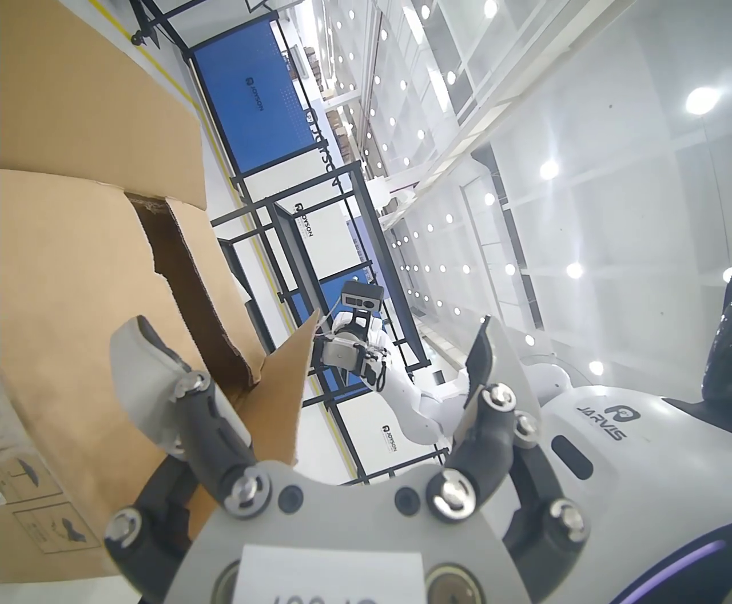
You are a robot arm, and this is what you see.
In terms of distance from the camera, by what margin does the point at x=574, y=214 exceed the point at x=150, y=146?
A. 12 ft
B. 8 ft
A.
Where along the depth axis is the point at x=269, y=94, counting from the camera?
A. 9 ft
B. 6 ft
A.
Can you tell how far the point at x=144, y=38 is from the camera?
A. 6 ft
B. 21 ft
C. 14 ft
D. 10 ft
A.
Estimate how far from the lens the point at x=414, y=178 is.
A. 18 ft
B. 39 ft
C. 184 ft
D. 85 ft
A.
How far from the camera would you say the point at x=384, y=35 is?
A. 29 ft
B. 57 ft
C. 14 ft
C.
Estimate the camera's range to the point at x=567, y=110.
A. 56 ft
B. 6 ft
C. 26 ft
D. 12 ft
D.
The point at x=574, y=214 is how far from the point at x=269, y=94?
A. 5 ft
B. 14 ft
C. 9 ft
B.
